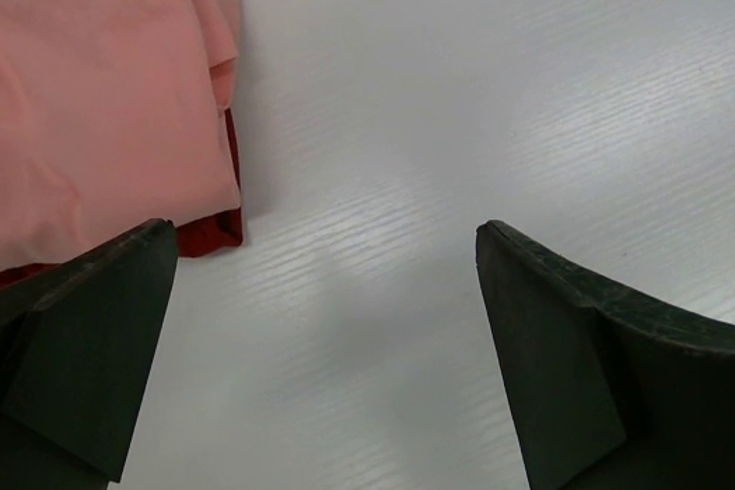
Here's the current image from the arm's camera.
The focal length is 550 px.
Input: To shove the pink t-shirt located at (x=34, y=65) toward the middle of the image, which side of it do you press on, right or left?
Output: left
Input: Which half of the frame is the better place to drop a tool that must not touch the pink t-shirt located at (x=34, y=65), right or left?
Output: right
